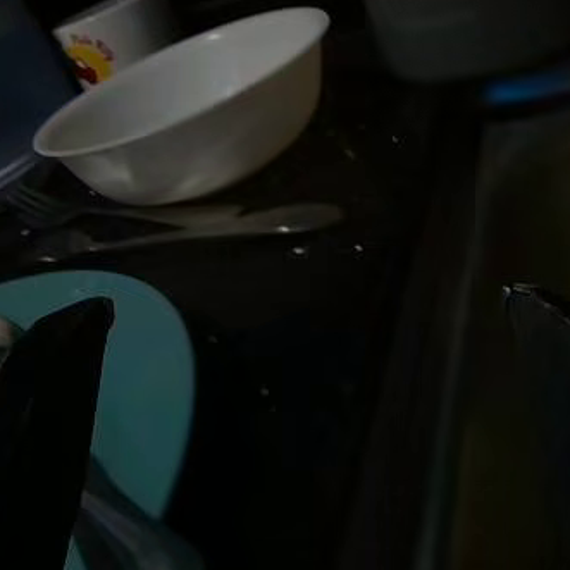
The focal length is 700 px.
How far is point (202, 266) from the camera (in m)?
0.276
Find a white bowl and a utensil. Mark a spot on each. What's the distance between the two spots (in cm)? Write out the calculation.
White bowl: at (195, 116), depth: about 28.0 cm
Utensil: at (326, 217), depth: about 27.2 cm
Offset in the image plane: about 6.6 cm
Depth offset = 28.0 - 27.2 = 0.8 cm
Distance = sqrt(offset in the image plane^2 + depth offset^2) = sqrt(6.6^2 + 0.8^2) = 6.6 cm
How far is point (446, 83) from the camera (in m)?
0.340
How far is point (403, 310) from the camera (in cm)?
22.7
